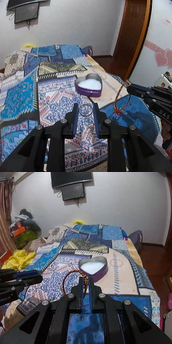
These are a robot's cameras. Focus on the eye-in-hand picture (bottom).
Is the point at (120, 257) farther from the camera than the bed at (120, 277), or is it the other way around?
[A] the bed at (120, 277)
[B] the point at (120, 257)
[B] the point at (120, 257)

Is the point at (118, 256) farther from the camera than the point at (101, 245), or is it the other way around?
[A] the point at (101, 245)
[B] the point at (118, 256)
[A] the point at (101, 245)

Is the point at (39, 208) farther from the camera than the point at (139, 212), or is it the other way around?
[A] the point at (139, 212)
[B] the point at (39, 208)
[B] the point at (39, 208)

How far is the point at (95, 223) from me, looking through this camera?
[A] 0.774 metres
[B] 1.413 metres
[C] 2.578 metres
[B] 1.413 metres

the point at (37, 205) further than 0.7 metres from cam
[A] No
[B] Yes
[B] Yes

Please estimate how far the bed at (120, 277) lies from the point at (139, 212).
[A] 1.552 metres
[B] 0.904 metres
[A] 1.552 metres

